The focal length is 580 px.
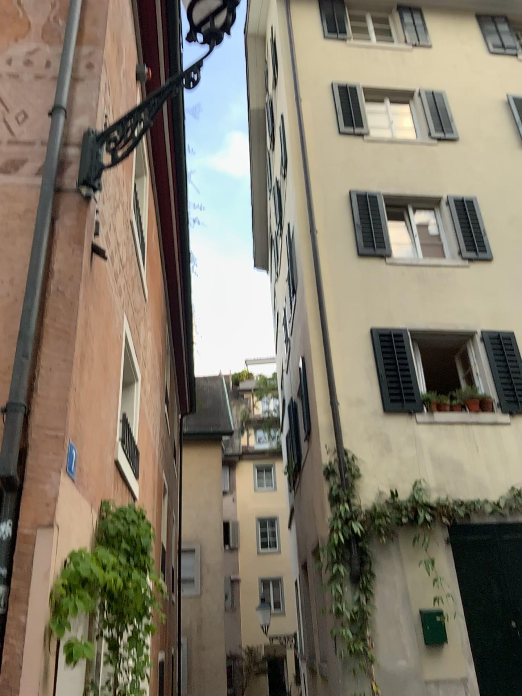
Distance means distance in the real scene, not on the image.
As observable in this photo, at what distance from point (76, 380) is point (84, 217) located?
38.4 inches

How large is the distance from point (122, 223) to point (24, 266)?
1173 mm

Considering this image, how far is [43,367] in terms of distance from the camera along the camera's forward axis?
109 inches

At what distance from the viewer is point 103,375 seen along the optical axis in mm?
3936

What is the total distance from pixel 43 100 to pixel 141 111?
82cm

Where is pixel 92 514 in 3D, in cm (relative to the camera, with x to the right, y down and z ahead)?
(-103, 102, 354)

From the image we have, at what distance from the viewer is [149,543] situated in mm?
3986

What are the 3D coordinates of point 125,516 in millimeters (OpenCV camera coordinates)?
(-893, 1111, 3809)

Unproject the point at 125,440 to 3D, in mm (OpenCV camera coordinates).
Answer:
(-955, 657, 4070)

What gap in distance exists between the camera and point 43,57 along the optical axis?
3.80 meters

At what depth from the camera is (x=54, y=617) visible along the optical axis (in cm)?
274

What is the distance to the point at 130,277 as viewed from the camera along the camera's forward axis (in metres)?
4.32

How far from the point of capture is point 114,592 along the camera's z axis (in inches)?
128

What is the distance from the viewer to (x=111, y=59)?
3.92 meters

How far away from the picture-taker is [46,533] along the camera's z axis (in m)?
2.49
